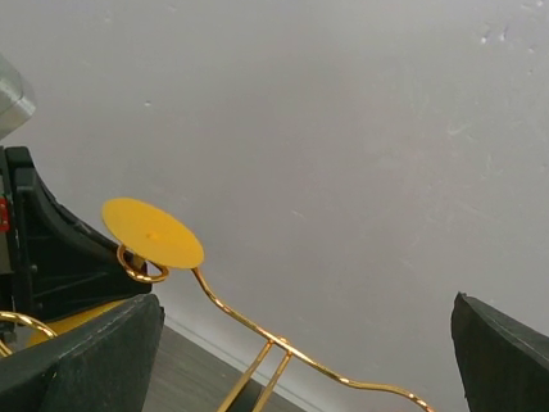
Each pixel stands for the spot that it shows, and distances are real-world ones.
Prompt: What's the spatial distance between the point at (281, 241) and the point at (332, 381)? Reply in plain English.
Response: Somewhere around 19.9 cm.

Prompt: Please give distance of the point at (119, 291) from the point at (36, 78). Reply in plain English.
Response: Approximately 34.5 cm.

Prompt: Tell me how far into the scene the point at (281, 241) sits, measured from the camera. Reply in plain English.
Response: Maybe 56.6 cm.

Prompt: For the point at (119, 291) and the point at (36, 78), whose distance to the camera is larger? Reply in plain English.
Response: It's the point at (36, 78).

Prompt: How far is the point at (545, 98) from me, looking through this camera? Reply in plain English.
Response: Depth: 42.7 cm.

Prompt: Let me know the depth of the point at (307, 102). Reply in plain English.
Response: It's about 49.8 cm away.

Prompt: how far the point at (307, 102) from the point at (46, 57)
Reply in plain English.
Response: Around 29.1 cm, point to point.

